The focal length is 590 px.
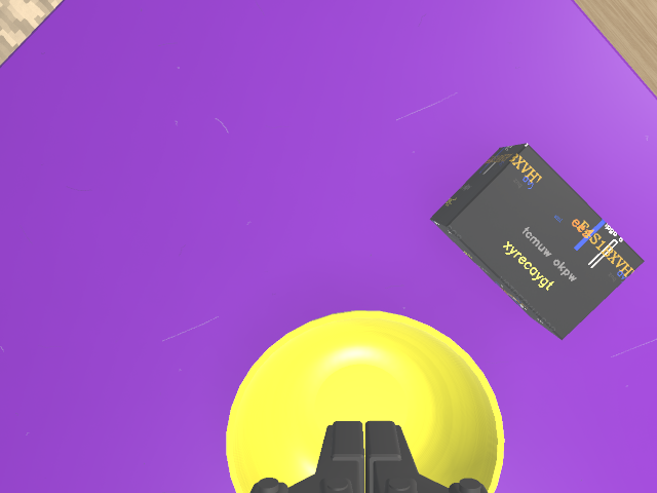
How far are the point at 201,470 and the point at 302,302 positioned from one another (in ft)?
0.361

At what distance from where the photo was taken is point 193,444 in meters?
0.322

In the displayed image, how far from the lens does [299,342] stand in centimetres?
28.9

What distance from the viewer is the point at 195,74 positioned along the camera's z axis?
0.298 metres

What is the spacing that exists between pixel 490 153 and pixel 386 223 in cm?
6.4

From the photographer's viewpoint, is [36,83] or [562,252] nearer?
[562,252]

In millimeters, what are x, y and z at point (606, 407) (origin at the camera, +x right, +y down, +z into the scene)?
(149, 86, 316)

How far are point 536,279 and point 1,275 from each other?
271 mm

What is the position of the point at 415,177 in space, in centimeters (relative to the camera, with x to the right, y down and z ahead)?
(4.5, -3.6, 30.3)

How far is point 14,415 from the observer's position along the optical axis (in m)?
0.321

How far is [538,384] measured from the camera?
31.5 centimetres

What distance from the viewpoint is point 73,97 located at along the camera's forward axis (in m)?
0.300

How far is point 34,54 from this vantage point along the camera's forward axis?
11.74 inches

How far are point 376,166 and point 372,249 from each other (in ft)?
0.140

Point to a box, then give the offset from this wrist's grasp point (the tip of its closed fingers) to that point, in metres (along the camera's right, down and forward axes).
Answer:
(537, 238), offset (0.083, -0.063, 0.096)

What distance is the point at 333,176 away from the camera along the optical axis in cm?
30.3

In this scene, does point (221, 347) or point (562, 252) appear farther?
point (221, 347)

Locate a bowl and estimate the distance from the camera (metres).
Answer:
(364, 389), 0.313 metres
